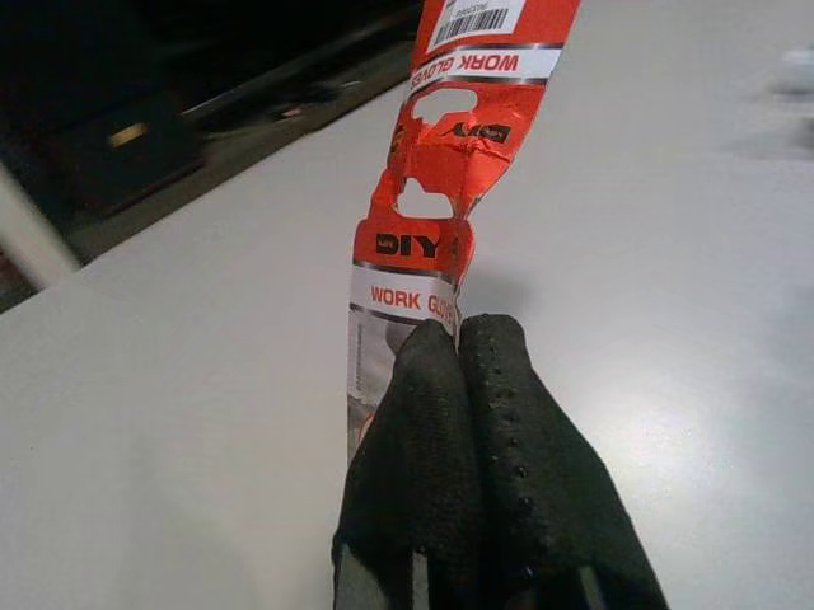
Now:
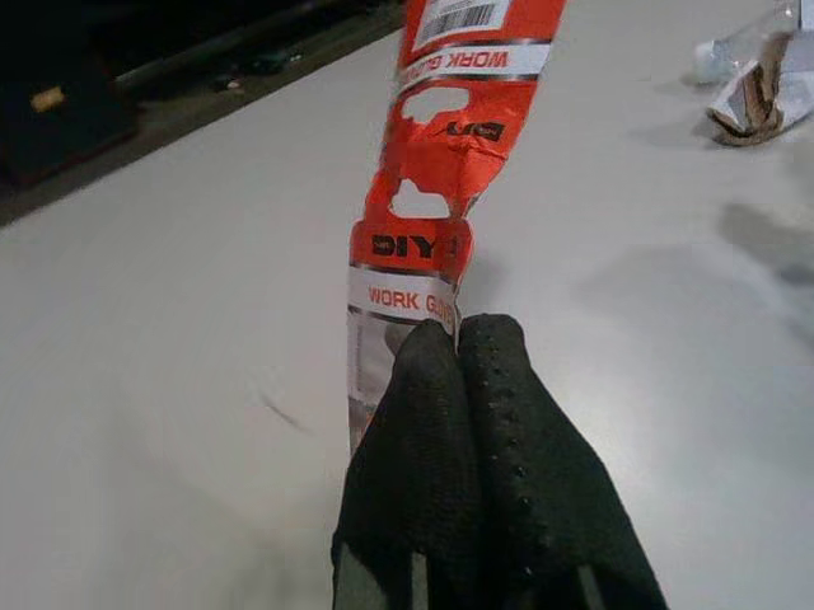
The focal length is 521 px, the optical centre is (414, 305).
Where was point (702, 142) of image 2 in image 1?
[800, 155]
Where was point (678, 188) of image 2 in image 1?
[779, 204]
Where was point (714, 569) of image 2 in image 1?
out of view
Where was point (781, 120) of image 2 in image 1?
out of view
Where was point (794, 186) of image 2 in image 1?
out of view
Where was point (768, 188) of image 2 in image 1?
out of view
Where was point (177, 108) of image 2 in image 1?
[240, 138]
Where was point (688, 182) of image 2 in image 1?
[790, 197]
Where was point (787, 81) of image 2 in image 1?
out of view
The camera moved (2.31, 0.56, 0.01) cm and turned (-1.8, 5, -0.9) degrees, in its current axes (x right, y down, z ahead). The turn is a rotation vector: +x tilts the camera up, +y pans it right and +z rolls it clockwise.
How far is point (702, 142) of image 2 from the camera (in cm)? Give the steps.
Same point in image 1: (800, 155)
Lens distortion: small
With the camera's turn undone = (800, 155) rotated by (1.8, -5, 0.9) degrees = (739, 152)
Disparity in x = 739 - 702 = 37 px
Pixels from centre = 739 - 414 = 325 px
Depth = (focal length * move right - pixels from centre * move ahead) / disparity = (521 * 2.31 - 325 * 0.01) / 37 = (1203.51 - 3.25) / 37 = 1200.26 / 37 = 32.4 cm
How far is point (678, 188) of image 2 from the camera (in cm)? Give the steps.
Same point in image 1: (779, 204)
Lens distortion: small
With the camera's turn undone = (779, 204) rotated by (1.8, -5, 0.9) degrees = (718, 198)
Disparity in x = 718 - 678 = 40 px
Pixels from centre = 718 - 414 = 304 px
Depth = (focal length * move right - pixels from centre * move ahead) / disparity = (521 * 2.31 - 304 * 0.01) / 40 = (1203.51 - 3.04) / 40 = 1200.47 / 40 = 30.0 cm
